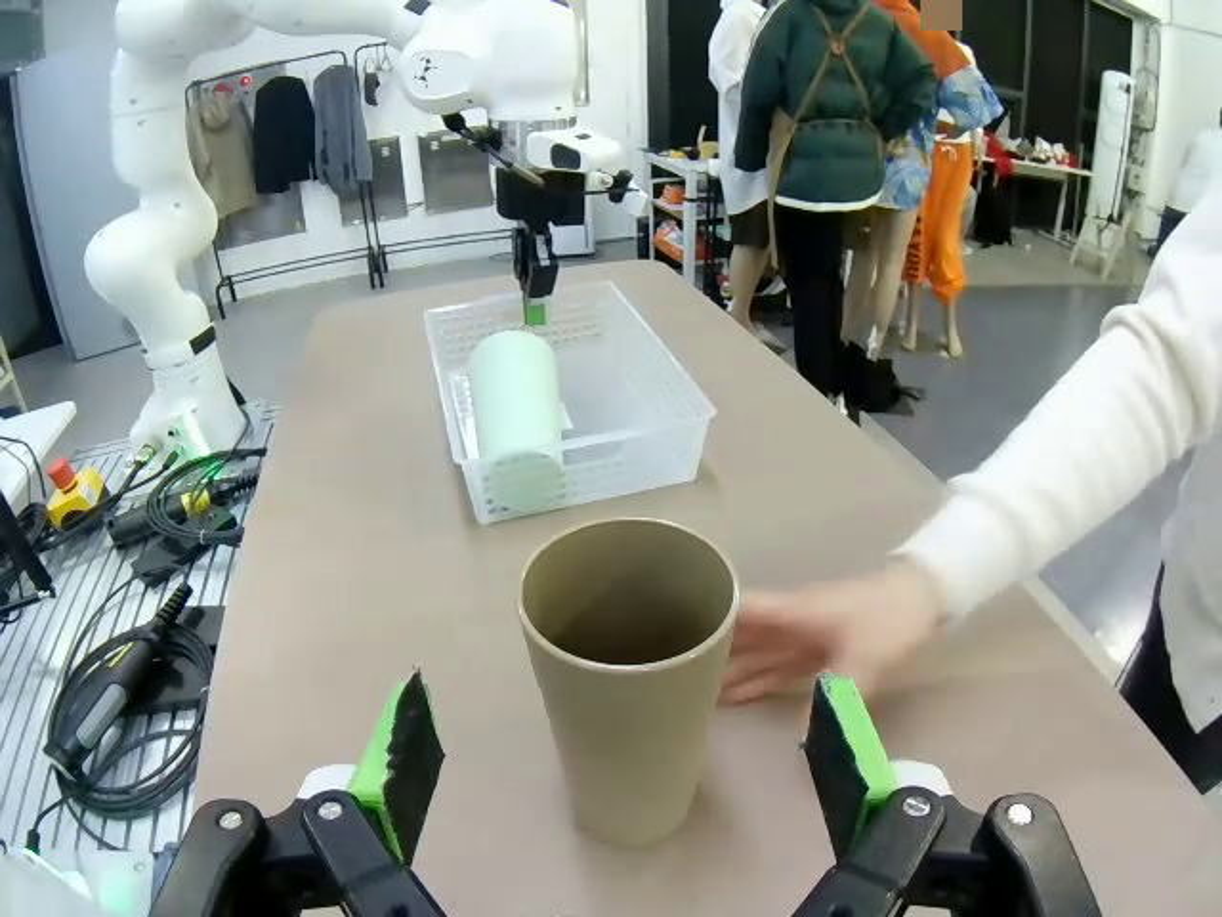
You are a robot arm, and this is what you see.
Question: How broad is the tan-brown cup? A rough figure will do.
Answer: My estimate is 73mm.

Question: What depth would a depth sensor at the camera report for the tan-brown cup? A rough figure will do.
Answer: It's roughly 230mm from the lens.

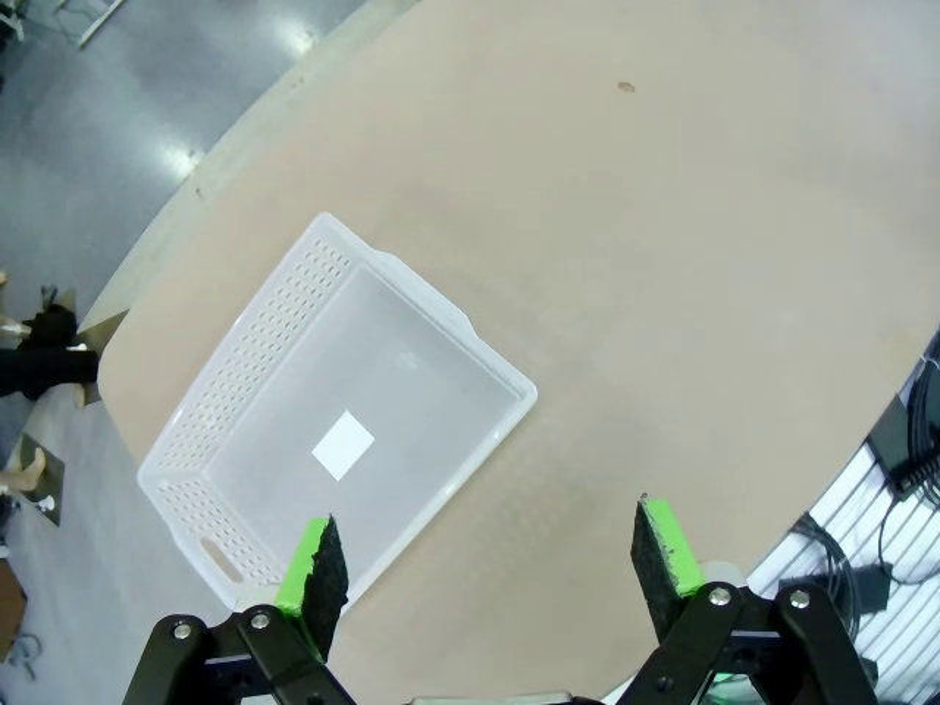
Question: How broad is the small white label? A rough figure will do.
Answer: My estimate is 36mm.

Question: What depth would a depth sensor at the camera report for the small white label? A rough figure will do.
Answer: It's roughly 436mm from the lens.

